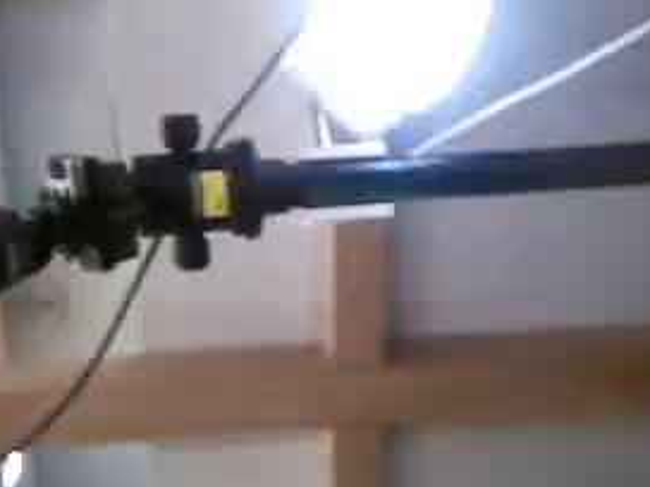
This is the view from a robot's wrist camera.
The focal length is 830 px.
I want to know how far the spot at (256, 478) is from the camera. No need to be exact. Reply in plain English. About 0.92 m.
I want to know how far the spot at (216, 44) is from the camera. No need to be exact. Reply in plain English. About 0.81 m.
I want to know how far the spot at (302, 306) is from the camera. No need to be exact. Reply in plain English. About 0.91 m.
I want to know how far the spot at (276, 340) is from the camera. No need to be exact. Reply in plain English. About 0.91 m.
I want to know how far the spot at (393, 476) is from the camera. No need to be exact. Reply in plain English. About 0.95 m.
